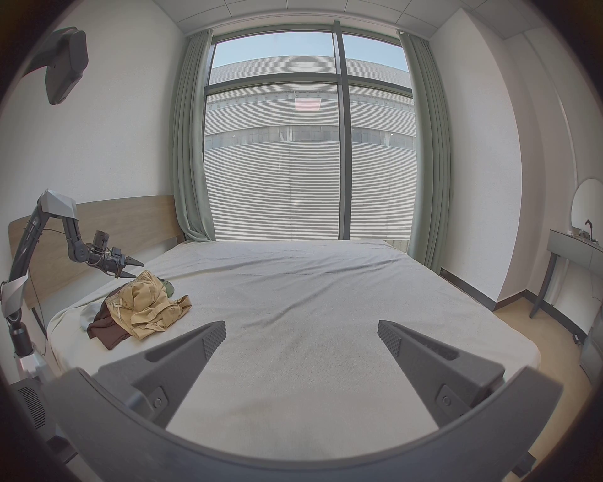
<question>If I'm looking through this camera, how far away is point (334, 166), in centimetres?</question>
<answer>In camera coordinates, point (334, 166) has a depth of 146.6 cm.</answer>
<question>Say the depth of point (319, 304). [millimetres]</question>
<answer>The distance from the camera to point (319, 304) is 579 mm.</answer>
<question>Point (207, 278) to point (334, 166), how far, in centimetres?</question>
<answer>Point (207, 278) and point (334, 166) are 140.4 cm apart.</answer>
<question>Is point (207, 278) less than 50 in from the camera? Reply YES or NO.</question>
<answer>YES</answer>
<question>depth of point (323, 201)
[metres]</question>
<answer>The camera is separated from point (323, 201) by 1.550 m.</answer>
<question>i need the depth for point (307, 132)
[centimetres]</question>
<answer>The distance from the camera to point (307, 132) is 138.0 cm.</answer>
